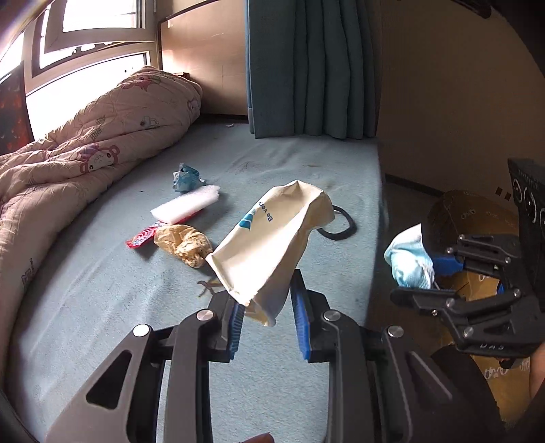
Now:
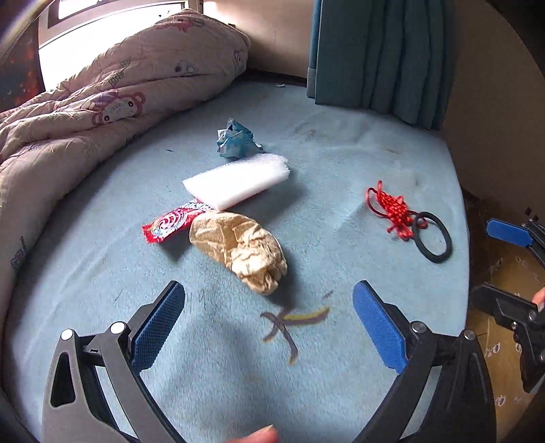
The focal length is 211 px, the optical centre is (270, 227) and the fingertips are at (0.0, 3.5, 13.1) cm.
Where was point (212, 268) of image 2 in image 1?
[169, 260]
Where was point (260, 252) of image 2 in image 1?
[193, 242]
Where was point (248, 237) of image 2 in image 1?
[187, 236]
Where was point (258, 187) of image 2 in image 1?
[196, 207]
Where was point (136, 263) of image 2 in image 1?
[122, 265]
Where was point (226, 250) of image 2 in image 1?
[175, 246]
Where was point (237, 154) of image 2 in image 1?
[187, 188]
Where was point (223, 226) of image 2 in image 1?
[173, 231]
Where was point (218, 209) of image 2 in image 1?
[171, 223]
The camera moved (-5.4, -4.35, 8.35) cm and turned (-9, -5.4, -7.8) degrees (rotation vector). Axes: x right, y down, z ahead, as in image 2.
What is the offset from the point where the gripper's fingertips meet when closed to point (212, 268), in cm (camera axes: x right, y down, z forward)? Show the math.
Match in image 1: (169, 260)
Lens distortion: small
Corrected for the turn = (169, 260) rotated by (9, 5.4, 7.8) degrees = (192, 214)
Parallax in y = 214 - 268 = -54 px
Pixels from centre = 214 - 227 = -13 px
Depth = (focal length * move down - pixels from centre * move ahead) / parallax = (211 * (-4.35) - (-13) * 8.35) / (-54) = (-917.85 - (-108.55)) / (-54) = -809.3 / (-54) = 15.0 cm
Right of the camera: about -4.3 cm
Down from the camera: about 3.0 cm
Offset = (right, down, depth) - fingertips = (-4.3, 3.0, 15.0) - (0.0, 3.5, 13.1) = (-4.3, -0.5, 1.9) cm
Would closing now pinch that exact spot? no
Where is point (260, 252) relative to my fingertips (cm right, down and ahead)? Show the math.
Match in image 1: (193, 242)
Lens distortion: small
Corrected for the turn = (193, 242) rotated by (9, 5.4, 7.8) degrees = (215, 200)
Parallax in y = 200 - 252 = -52 px
Pixels from centre = 200 - 227 = -27 px
Depth = (focal length * move down - pixels from centre * move ahead) / parallax = (211 * (-4.35) - (-27) * 8.35) / (-52) = (-917.85 - (-225.45)) / (-52) = -692.4 / (-52) = 13.3 cm
Right of the camera = (x - centre x) * depth / focal length = (260 - 270) * 13.3 / 211 = -0.6 cm
Down from the camera = (y - centre y) * depth / focal length = (252 - 227) * 13.3 / 211 = 1.6 cm
Offset = (right, down, depth) - fingertips = (-0.6, 1.6, 13.3) - (0.0, 3.5, 13.1) = (-0.6, -1.9, 0.2) cm
Would closing now pinch that exact spot? maybe
